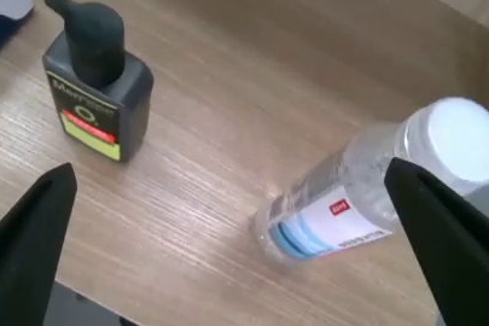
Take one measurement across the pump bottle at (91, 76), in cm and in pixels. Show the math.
True span ≈ 7.0 cm
Opposite edges: (46, 74), (153, 79)
Apparent span = sqrt((153 - 46)^2 + (79 - 74)^2) = 107 px
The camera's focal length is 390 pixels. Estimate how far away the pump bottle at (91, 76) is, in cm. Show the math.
Depth = focal length * true span / apparent span = 390 * 7.0 / 107 = 25.5 cm
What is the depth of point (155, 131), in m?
0.35
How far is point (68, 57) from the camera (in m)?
0.25
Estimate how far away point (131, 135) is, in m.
0.29
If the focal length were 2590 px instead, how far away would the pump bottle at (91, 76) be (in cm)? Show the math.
Depth = focal length * true span / apparent span = 2590 * 7.0 / 107 = 169.4 cm
